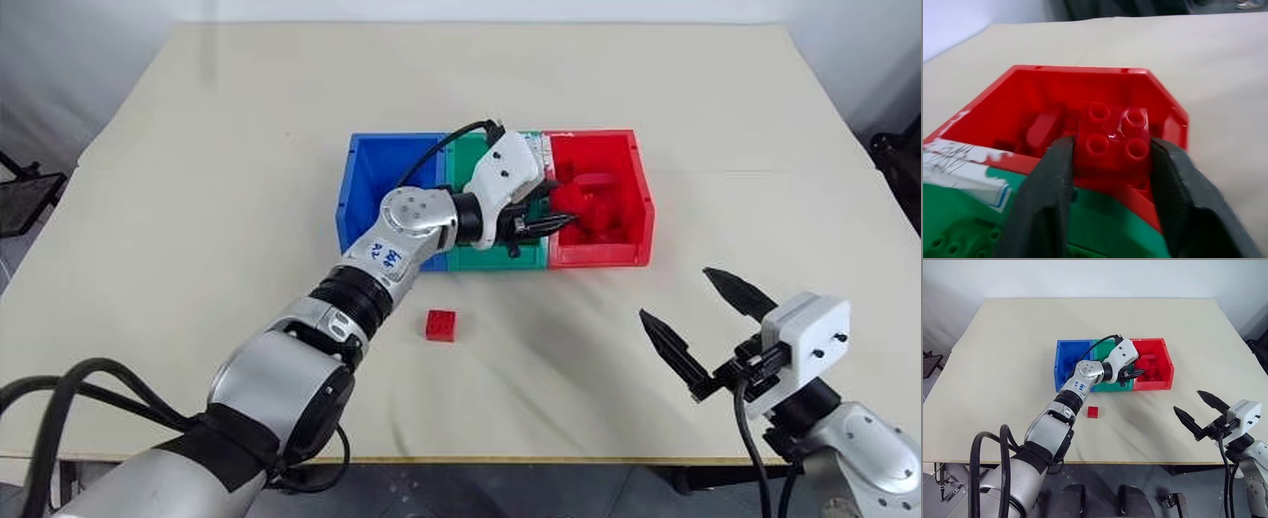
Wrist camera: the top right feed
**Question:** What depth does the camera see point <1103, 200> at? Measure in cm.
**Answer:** 9.5 cm

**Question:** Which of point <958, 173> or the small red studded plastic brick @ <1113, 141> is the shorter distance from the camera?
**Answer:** the small red studded plastic brick @ <1113, 141>

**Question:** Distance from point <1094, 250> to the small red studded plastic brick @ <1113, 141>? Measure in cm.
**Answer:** 5.6 cm

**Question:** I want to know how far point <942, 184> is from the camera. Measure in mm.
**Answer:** 122 mm

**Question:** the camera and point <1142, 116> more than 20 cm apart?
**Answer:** nope

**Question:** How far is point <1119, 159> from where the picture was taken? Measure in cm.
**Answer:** 9.0 cm

